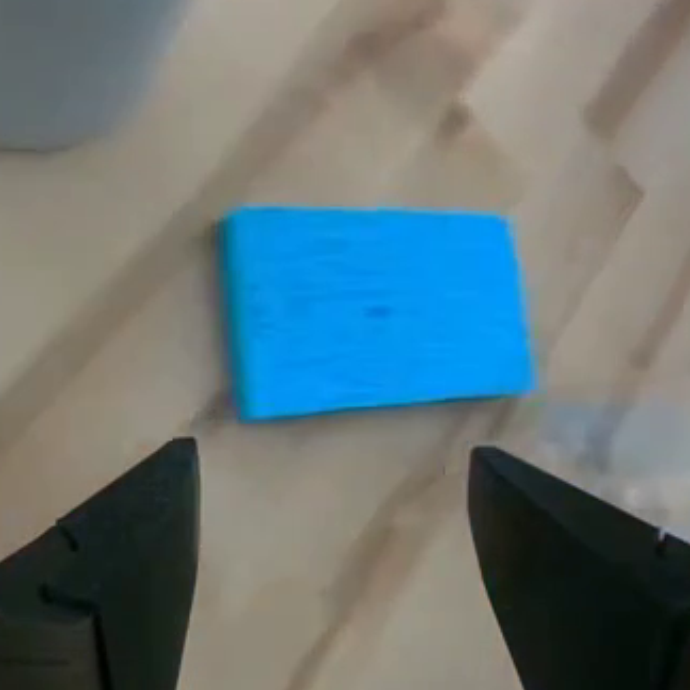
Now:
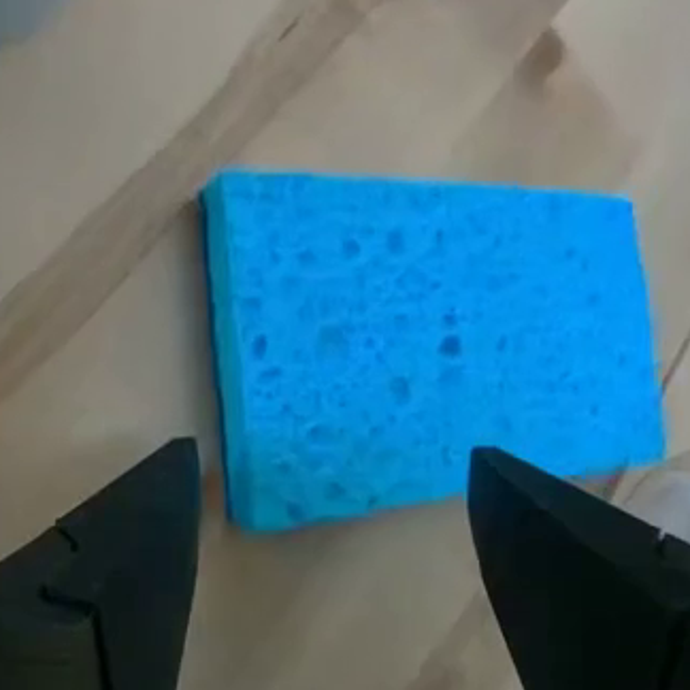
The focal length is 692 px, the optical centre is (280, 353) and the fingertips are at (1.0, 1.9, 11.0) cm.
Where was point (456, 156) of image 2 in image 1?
[391, 193]
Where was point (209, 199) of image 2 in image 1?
[225, 226]
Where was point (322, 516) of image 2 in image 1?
[298, 410]
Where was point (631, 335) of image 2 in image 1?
[504, 309]
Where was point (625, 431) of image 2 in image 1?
[502, 368]
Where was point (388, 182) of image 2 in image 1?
[344, 210]
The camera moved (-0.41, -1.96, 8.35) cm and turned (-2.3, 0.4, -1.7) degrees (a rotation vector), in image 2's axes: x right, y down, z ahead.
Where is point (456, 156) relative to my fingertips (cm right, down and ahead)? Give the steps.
In image 1: (391, 193)
Lens distortion: small
Without the rotation = (391, 193) rotated by (2.3, -0.4, 1.7) degrees = (392, 167)
Shift in x = 392 − 456 = -64 px
Pixels from centre = 392 − 280 = 112 px
Depth = (focal length × move right − pixels from centre × move ahead) ÷ shift = (692 × (-0.41) − 112 × 8.35) ÷ (-64) = (-283.72 − 935.2) ÷ (-64) = -1218.92 ÷ (-64) = 19.0 cm
Right of the camera = (x − centre x) × depth ÷ focal length = (456 − 280) × 19.0 ÷ 692 = 4.8 cm
Down from the camera = (y − centre y) × depth ÷ focal length = (156 − 353) × 19.0 ÷ 692 = -5.4 cm
From the fingertips = (right, down, depth) − fingertips = (4.8, -5.4, 19.0) − (1.0, 1.9, 11.0) = (3.8, -7.3, 8.0) cm
Between the fingers? no
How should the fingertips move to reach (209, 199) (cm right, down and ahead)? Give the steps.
In image 1: (225, 226)
Lens distortion: small
Without the rotation = (225, 226) rotated by (2.3, -0.4, 1.7) degrees = (224, 195)
Shift in x = 224 − 209 = 15 px
Pixels from centre = 224 − 280 = -56 px
Depth = (focal length × move right − pixels from centre × move ahead) ÷ shift = (692 × (-0.41) − (-56) × 8.35) ÷ 15 = (-283.72 − (-467.6)) ÷ 15 = 183.88 ÷ 15 = 12.3 cm
Right of the camera = (x − centre x) × depth ÷ focal length = (209 − 280) × 12.3 ÷ 692 = -1.3 cm
Down from the camera = (y − centre y) × depth ÷ focal length = (199 − 353) × 12.3 ÷ 692 = -2.7 cm
From the fingertips = (right, down, depth) − fingertips = (-1.3, -2.7, 12.3) − (1.0, 1.9, 11.0) = (-2.3, -4.6, 1.3) cm
Between the fingers? no
